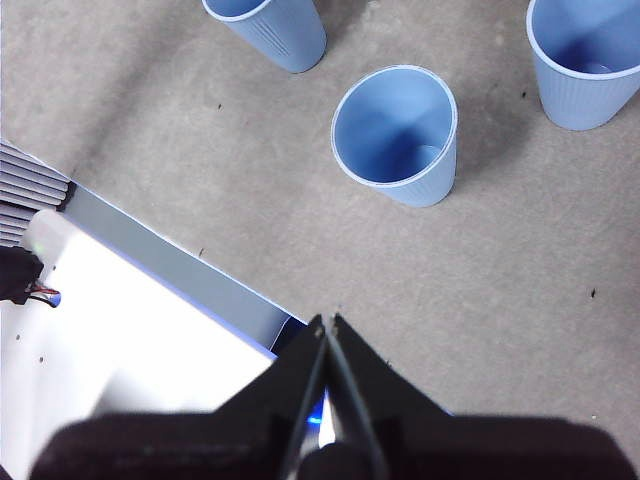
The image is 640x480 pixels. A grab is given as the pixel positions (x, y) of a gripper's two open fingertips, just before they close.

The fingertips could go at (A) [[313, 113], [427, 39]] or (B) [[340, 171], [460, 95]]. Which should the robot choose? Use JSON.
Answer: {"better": "B", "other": "slips"}

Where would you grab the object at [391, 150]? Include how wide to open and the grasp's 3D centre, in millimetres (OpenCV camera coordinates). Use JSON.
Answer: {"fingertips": [[338, 171], [461, 93]], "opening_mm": 90, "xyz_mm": [44, -67, 288]}

